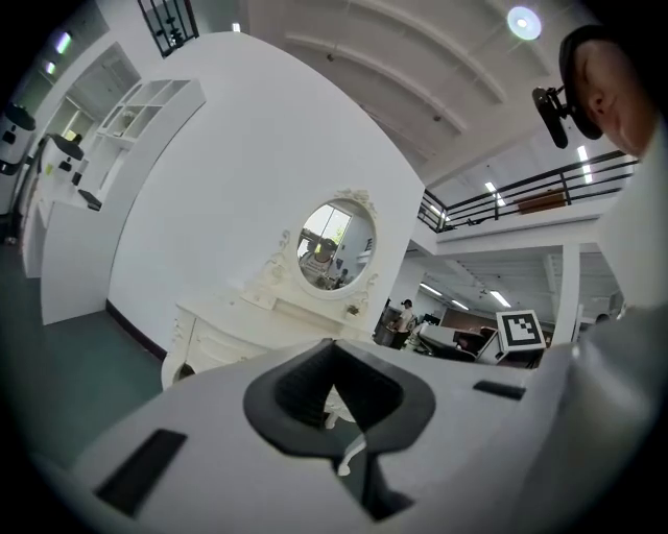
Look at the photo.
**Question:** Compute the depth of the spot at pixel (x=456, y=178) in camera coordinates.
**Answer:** 4311 millimeters

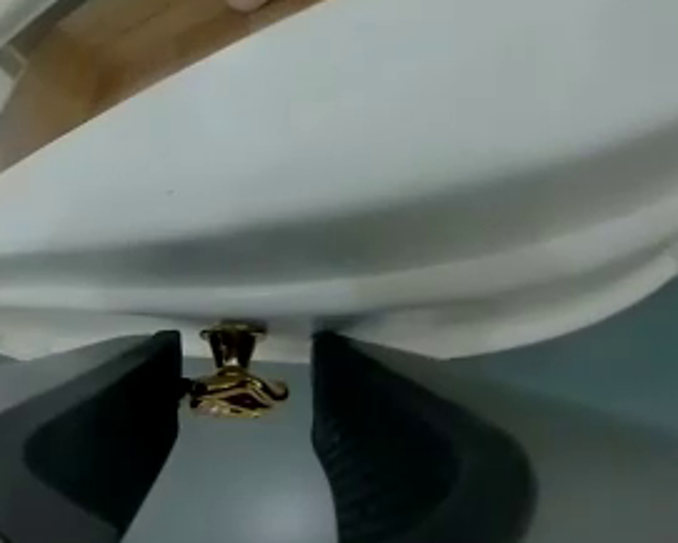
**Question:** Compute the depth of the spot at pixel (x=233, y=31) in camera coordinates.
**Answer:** 244 millimeters

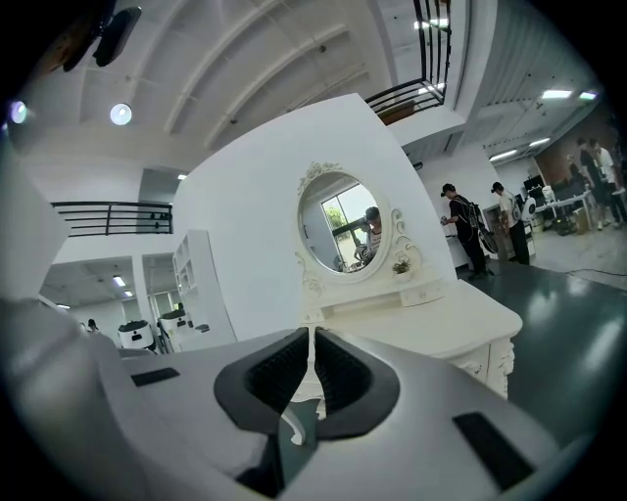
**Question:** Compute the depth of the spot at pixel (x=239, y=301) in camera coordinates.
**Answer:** 1289 millimeters

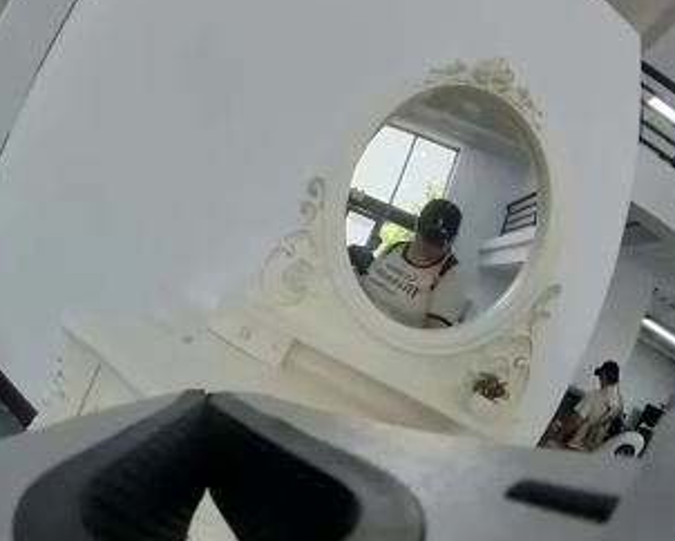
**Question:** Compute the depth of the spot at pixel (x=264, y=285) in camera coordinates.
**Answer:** 763 millimeters

